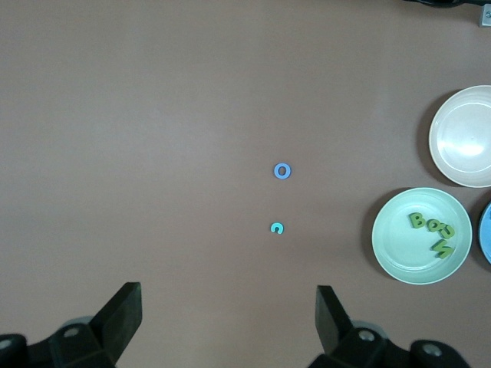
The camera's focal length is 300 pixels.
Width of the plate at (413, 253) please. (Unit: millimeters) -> 194 millimetres or so.
